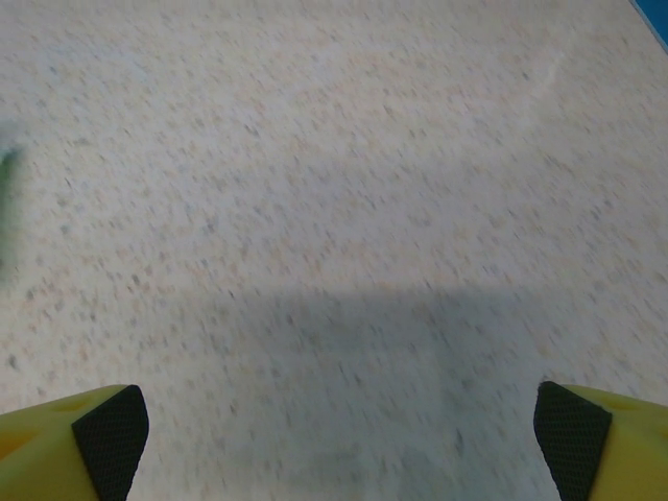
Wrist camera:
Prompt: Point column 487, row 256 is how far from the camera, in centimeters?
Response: approximately 20.7 centimetres

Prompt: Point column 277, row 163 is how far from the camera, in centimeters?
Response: approximately 23.3 centimetres

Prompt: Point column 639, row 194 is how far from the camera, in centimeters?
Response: approximately 23.0 centimetres

